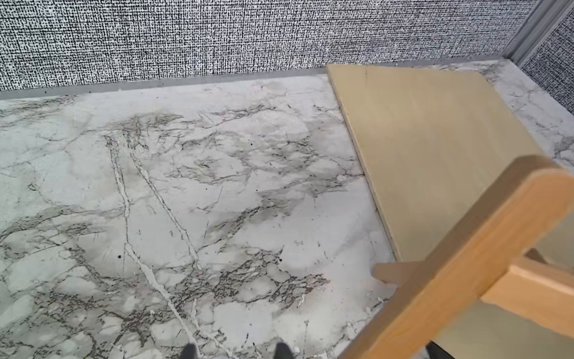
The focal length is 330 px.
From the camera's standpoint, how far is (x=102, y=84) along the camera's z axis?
1.424 feet

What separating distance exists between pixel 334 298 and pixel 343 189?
13.1 cm

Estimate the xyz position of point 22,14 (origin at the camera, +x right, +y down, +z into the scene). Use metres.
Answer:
(-0.332, -0.195, 0.359)

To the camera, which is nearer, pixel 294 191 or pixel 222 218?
pixel 222 218

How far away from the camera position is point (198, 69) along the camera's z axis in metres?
0.513

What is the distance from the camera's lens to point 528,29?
2.410 ft

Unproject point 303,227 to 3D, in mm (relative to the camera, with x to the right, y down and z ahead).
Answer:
(15, 50, 383)

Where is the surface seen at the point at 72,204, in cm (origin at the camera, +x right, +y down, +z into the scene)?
(-23.1, 2.6, 32.2)

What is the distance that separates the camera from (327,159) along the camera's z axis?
451mm

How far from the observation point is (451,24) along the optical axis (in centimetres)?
66.6

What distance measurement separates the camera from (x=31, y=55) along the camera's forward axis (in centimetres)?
39.2

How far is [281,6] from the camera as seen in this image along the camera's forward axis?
498 millimetres

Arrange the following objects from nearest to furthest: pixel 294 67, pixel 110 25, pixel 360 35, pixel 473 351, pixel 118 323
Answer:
pixel 118 323, pixel 473 351, pixel 110 25, pixel 294 67, pixel 360 35

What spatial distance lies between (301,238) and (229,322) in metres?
0.116

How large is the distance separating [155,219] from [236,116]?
18.5cm

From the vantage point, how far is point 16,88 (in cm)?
40.6

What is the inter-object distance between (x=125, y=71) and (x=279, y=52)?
0.825ft

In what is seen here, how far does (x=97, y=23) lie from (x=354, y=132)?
0.382 meters

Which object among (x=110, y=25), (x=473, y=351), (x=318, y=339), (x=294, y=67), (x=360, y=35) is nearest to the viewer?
(x=318, y=339)

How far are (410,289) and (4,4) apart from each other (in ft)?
1.643

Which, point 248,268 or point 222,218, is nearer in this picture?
point 248,268

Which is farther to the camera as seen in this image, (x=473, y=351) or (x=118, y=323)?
(x=473, y=351)

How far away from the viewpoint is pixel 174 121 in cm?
42.4
